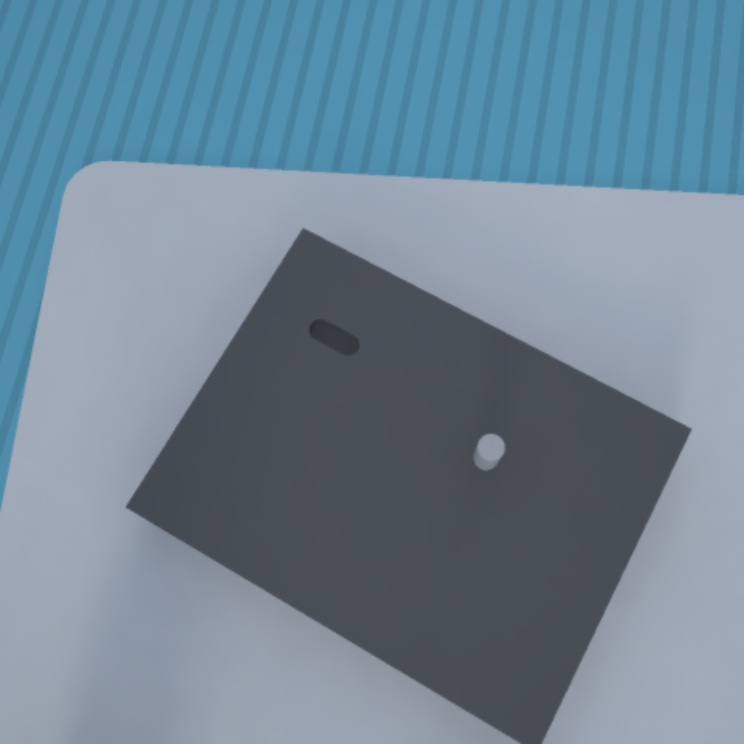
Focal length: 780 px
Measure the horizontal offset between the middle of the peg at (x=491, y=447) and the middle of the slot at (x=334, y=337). 6.7cm
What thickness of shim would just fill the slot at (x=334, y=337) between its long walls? 0.8cm
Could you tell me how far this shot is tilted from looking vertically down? 15 deg
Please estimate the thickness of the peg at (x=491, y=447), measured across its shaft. 0.8cm
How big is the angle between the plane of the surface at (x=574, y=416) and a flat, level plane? 0 deg
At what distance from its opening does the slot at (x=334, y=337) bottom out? 0.5cm
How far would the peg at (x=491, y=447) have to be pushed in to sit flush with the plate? 2.2cm
